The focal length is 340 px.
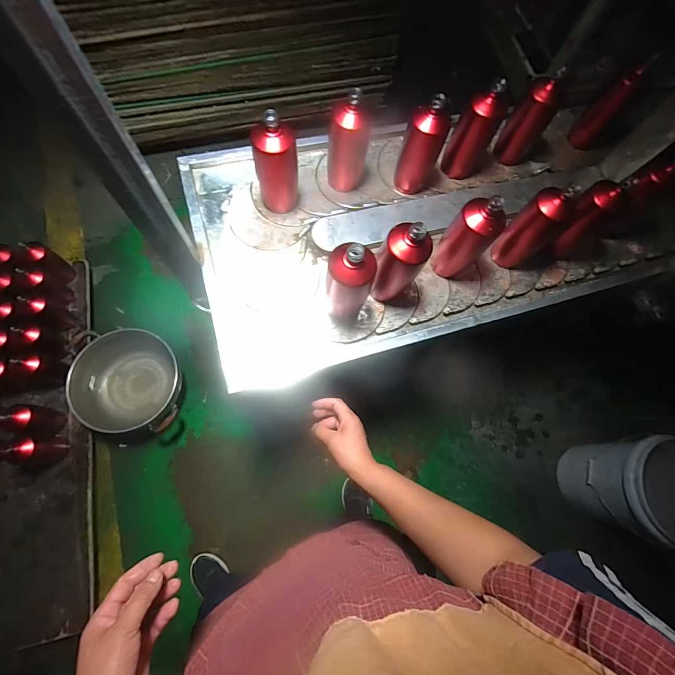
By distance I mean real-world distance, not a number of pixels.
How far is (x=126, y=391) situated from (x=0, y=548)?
526mm

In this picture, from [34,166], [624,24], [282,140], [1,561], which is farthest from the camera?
[34,166]

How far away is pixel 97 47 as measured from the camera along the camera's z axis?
1.091m

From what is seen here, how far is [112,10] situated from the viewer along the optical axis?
1.035 meters

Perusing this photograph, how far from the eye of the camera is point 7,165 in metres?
1.311

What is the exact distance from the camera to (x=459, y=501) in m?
1.206

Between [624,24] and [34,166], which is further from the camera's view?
[34,166]

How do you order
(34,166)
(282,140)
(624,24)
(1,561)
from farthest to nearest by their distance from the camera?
(34,166), (624,24), (1,561), (282,140)

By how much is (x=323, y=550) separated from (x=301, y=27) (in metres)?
1.657

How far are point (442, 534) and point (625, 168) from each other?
92.3 cm

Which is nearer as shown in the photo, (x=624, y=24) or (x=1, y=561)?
(x=1, y=561)

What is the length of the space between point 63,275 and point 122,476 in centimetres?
72.7

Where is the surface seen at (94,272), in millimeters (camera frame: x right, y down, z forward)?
(-949, -255, 1341)

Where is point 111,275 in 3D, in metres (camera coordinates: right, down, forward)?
(-0.900, -0.246, 1.369)

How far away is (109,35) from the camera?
1076 mm

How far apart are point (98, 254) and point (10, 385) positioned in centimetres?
56.8

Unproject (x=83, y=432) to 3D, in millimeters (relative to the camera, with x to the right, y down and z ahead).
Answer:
(-801, 297, 1080)

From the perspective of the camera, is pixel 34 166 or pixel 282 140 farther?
pixel 34 166

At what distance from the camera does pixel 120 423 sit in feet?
3.767

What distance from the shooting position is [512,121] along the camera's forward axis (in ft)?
2.545

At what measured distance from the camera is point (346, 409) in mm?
529

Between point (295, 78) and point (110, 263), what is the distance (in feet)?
3.496

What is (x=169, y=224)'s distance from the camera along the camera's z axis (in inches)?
22.13
